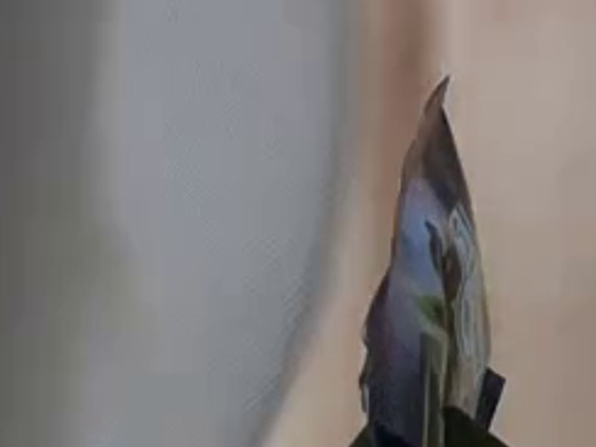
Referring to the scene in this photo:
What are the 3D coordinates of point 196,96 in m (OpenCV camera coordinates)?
(-0.024, -0.031, 0.203)

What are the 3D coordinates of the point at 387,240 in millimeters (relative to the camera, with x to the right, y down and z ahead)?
(21, 4, 181)

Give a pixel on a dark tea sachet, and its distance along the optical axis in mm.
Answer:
(428,306), 98 mm

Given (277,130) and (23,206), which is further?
(23,206)

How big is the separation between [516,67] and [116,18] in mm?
104

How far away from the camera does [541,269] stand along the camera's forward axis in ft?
0.547

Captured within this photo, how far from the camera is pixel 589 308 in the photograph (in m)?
0.162

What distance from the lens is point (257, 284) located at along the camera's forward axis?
7.50 inches

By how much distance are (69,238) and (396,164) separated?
0.089m

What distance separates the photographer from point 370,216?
0.599 feet

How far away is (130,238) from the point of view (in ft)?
0.673

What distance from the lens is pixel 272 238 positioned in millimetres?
191

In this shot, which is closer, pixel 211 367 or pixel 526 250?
pixel 526 250

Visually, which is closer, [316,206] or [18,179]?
[316,206]

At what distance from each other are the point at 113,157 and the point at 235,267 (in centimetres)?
4.5

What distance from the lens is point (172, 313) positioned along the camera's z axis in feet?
0.650

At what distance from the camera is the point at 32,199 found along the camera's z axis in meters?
0.218
